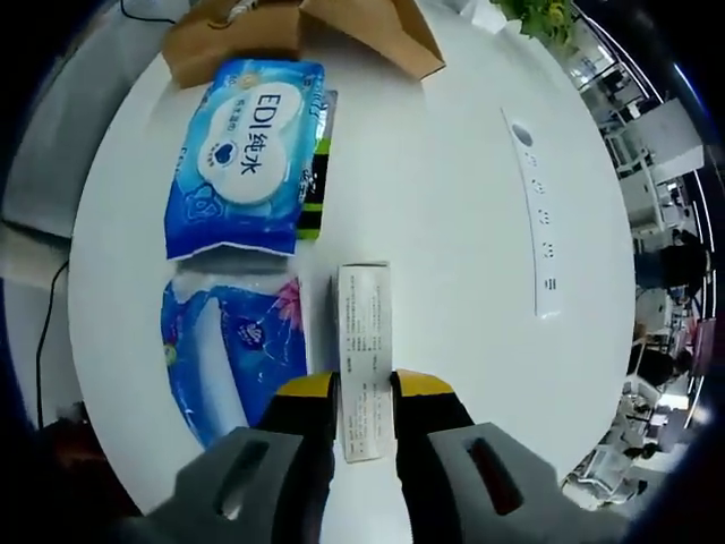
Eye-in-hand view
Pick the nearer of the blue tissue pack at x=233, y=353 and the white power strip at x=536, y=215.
blue tissue pack
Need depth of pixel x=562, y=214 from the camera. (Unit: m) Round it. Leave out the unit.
0.25
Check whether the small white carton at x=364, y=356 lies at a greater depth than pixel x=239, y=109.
No
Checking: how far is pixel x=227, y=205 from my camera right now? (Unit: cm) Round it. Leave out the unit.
14
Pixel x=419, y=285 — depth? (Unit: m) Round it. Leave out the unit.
0.19
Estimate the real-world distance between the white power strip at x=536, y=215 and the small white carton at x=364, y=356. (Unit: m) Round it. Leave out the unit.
0.26
